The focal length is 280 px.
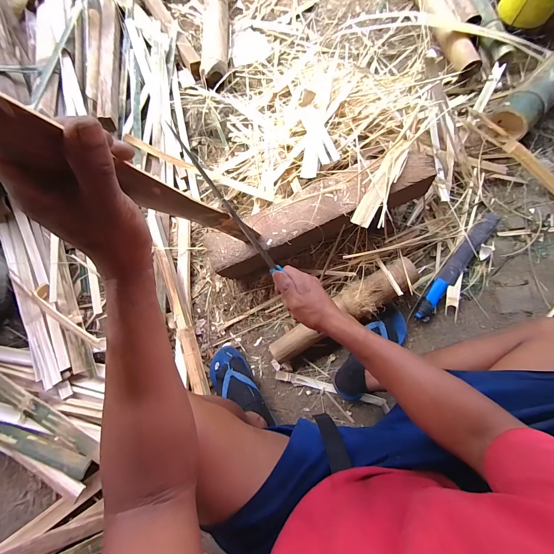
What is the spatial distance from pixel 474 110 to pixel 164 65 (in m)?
1.012

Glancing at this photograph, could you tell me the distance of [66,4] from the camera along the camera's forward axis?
1.006m

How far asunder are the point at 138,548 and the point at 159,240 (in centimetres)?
74.8

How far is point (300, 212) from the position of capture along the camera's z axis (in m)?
0.688

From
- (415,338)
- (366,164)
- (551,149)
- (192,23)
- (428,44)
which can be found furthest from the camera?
(192,23)

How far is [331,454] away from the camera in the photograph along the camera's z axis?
1.484 ft

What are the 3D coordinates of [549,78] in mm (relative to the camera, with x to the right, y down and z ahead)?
(808, -589, 840)

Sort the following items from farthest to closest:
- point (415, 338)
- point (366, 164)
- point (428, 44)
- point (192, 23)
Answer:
point (192, 23), point (428, 44), point (415, 338), point (366, 164)

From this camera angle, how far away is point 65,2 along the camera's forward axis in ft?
3.296

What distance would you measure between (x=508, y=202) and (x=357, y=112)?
53.4 centimetres

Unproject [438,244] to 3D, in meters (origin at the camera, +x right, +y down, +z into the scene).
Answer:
(0.464, -0.094, 0.811)

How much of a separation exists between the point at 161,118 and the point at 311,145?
1.807 feet

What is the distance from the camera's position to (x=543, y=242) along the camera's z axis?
0.828 meters

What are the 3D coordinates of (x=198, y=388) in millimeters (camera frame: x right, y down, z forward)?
(-199, 284, 720)

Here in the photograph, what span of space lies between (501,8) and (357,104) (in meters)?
0.777

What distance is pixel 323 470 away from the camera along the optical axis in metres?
0.426

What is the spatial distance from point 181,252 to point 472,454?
0.787m

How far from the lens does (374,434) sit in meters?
0.489

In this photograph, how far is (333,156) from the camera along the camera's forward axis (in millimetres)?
707

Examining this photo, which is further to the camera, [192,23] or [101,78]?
[192,23]

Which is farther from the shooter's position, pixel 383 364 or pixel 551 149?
pixel 551 149

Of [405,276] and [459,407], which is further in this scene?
[405,276]

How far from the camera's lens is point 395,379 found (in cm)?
39.6
